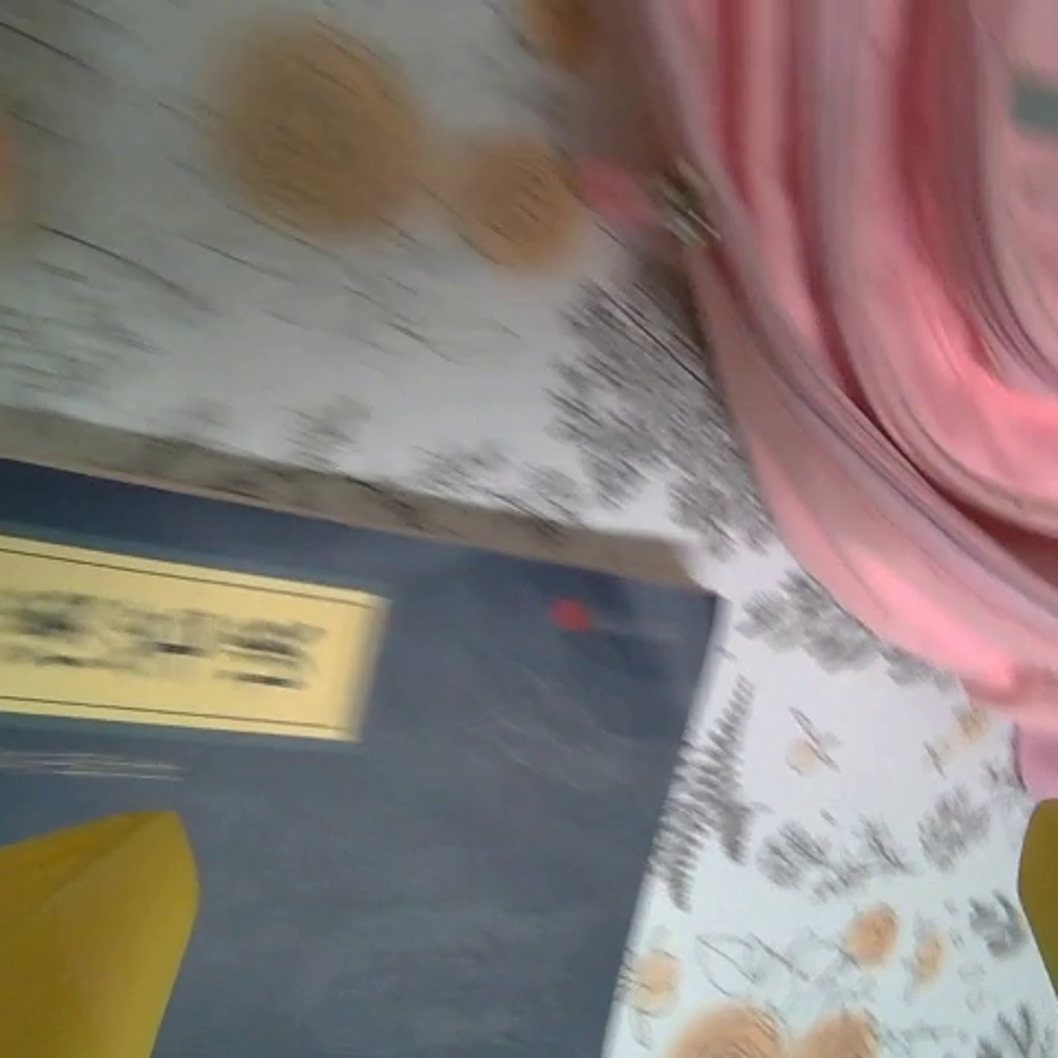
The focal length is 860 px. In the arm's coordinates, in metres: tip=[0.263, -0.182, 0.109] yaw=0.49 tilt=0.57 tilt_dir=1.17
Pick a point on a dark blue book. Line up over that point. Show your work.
Dark blue book: at (408, 739)
Going straight down, the gripper lands at: (406, 661)
Offset right in the image: about 0.000 m
Offset up in the image: about -0.016 m
Image right, in the arm's axes = (cos(yaw), sin(yaw)) = (cos(0.49), sin(0.49)) = (0.882, 0.471)
Image up, in the arm's axes = (-sin(yaw), cos(yaw)) = (-0.471, 0.882)
Move = offset right * image right + offset up * image up = 0.000 * (0.882, 0.471) + (-0.016) * (-0.471, 0.882) = (0.008, -0.014) m
New position = tip + move = (0.263, -0.182) + (0.008, -0.014) = (0.271, -0.196) m
Distance to move = sqrt(0.008^2 + (-0.014)^2) = 0.016 m
Lined up before moving (within 0.02 m)? 0.016 < 0.02, so yes
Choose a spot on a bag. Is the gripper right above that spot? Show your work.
Bag: at (986, 265)
Going straight down, the gripper lands at: (406, 661)
Offset right in the image: about 0.104 m
Offset up in the image: about 0.077 m
Image right, in the arm's axes = (cos(yaw), sin(yaw)) = (cos(0.49), sin(0.49)) = (0.882, 0.471)
Image up, in the arm's axes = (-sin(yaw), cos(yaw)) = (-0.471, 0.882)
Move = offset right * image right + offset up * image up = 0.104 * (0.882, 0.471) + 0.077 * (-0.471, 0.882) = (0.055, 0.117) m
New position = tip + move = (0.263, -0.182) + (0.055, 0.117) = (0.318, -0.065) m
Distance to move = sqrt(0.055^2 + 0.117^2) = 0.129 m
Lined up (within 0.02 m)? 0.129 >= 0.02, so no
